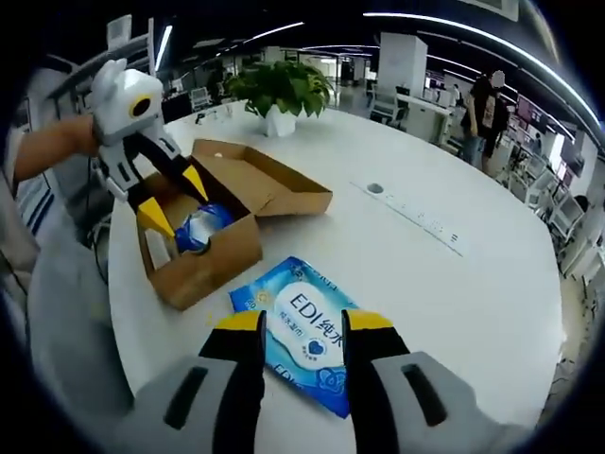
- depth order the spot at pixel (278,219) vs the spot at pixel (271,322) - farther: spot at pixel (278,219)
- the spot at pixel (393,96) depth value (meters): 2.362
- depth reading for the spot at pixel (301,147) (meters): 0.605
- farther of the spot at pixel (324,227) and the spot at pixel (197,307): spot at pixel (324,227)
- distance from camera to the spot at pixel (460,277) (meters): 0.254
